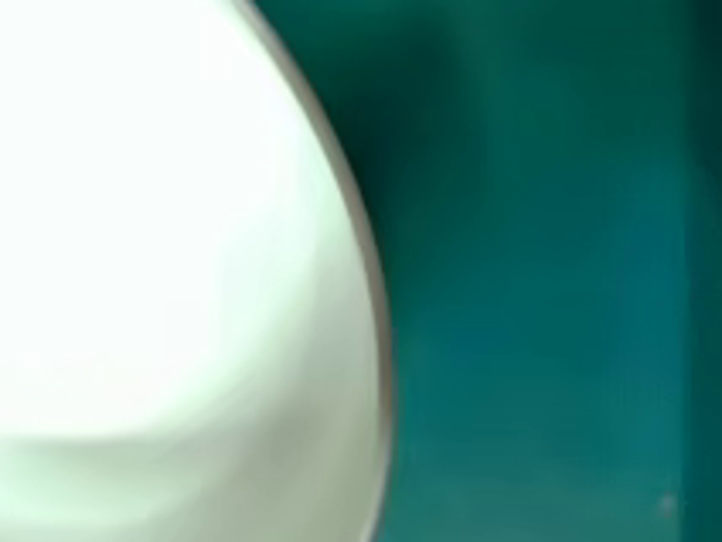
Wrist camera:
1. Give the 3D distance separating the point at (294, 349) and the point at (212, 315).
1.4 centimetres.
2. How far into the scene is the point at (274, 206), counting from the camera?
15.3 centimetres.
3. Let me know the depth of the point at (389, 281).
16.7 centimetres.
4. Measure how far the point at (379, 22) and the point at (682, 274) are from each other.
5.6 centimetres.
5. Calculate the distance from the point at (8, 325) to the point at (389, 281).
5.8 centimetres.
